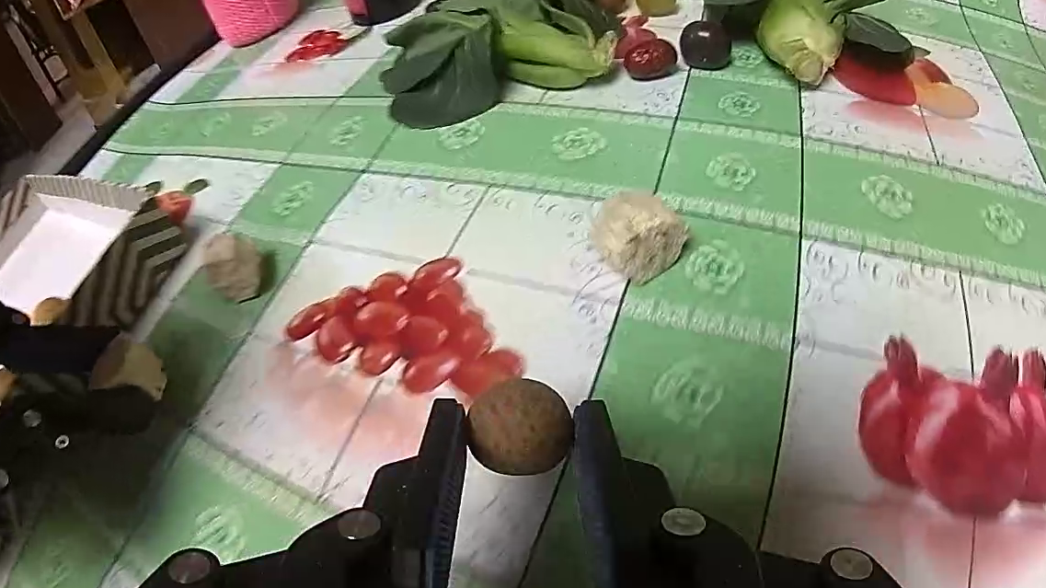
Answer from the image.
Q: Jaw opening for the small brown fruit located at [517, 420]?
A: Close to 2.1 cm.
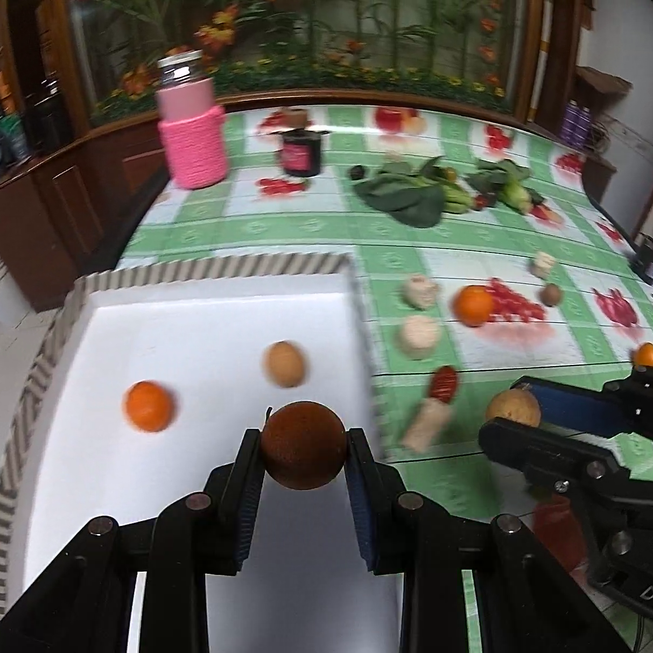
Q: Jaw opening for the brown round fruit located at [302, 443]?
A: Close to 2.8 cm.
